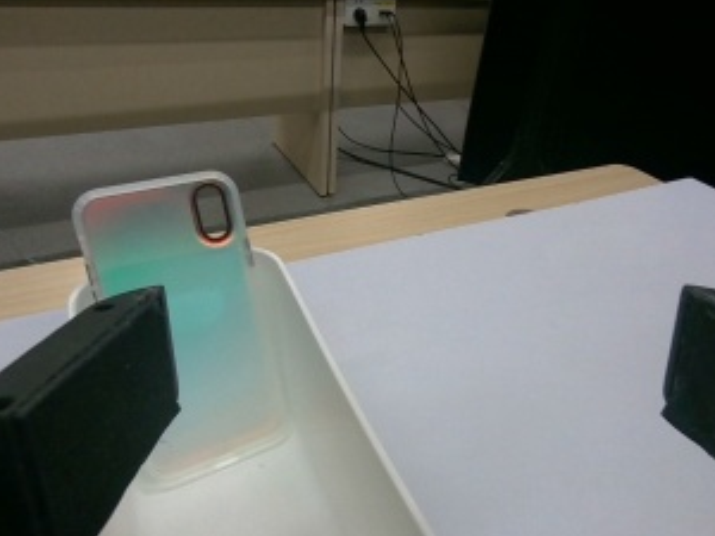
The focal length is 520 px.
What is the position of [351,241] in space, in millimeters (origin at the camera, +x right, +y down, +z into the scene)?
(-5, -25, 502)

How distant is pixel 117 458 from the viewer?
75 millimetres

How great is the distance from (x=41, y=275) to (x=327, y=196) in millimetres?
1486

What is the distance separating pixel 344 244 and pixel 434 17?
4.983 feet

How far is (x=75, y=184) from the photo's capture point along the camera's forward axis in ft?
6.101

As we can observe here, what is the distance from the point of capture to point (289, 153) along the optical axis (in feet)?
6.881

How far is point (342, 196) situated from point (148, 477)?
1.639 meters

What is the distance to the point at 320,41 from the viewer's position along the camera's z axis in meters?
1.654

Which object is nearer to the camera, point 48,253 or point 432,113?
point 48,253

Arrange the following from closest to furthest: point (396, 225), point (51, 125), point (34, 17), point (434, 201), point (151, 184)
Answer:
point (151, 184), point (396, 225), point (434, 201), point (34, 17), point (51, 125)

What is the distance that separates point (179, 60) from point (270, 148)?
2.476 feet

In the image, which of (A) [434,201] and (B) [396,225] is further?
(A) [434,201]

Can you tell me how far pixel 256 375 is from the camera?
307 millimetres

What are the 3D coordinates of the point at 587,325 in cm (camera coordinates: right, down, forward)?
(18.0, 4.5, 39.7)

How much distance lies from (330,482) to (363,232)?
310 mm

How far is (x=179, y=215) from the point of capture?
254mm

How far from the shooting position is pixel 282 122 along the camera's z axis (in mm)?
2107

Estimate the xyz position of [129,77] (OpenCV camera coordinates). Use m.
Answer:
(-0.635, -0.533, 1.461)

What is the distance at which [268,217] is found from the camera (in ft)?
5.654

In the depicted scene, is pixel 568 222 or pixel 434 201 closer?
pixel 568 222

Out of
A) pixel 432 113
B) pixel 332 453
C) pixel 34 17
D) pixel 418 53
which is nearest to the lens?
pixel 332 453

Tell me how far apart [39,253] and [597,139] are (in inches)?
61.18

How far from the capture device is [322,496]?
252mm
